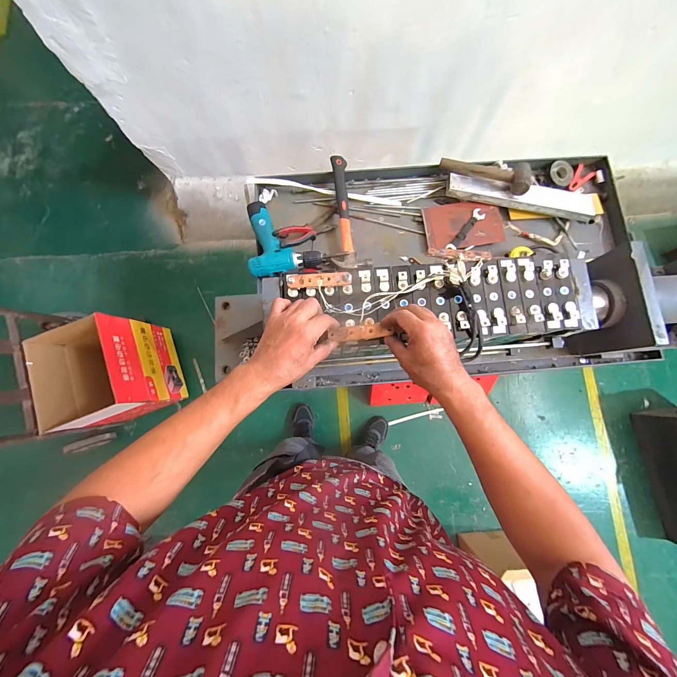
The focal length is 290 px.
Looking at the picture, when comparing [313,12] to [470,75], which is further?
[470,75]

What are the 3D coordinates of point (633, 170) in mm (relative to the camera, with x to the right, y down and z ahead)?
(1431, -814, 1400)

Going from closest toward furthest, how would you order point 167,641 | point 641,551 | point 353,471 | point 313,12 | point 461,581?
1. point 167,641
2. point 461,581
3. point 353,471
4. point 313,12
5. point 641,551

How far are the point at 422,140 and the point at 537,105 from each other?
0.426 metres

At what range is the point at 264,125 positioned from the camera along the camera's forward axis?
1.128 m

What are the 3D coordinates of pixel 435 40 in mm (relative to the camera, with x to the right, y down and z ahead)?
(299, -917, 890)

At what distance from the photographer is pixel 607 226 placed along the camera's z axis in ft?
2.675

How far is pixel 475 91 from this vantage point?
104.5cm

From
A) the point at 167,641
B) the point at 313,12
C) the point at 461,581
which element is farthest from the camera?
the point at 313,12

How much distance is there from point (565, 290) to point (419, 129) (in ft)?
3.317

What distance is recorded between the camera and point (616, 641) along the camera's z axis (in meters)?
0.221

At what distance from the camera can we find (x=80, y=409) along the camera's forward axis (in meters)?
1.150

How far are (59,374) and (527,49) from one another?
1987 mm

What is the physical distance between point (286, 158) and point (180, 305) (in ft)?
2.925

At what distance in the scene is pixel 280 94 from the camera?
1.022 metres

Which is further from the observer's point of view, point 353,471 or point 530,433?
point 530,433

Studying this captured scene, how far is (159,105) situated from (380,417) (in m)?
1.524

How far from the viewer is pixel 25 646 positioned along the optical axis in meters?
0.161

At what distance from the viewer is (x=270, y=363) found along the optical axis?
0.379 meters

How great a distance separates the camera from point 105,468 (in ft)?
0.965

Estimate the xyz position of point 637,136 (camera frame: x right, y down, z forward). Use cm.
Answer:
(127.5, -85.9, 123.2)

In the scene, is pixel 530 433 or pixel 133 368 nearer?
pixel 133 368

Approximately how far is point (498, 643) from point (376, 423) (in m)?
1.192
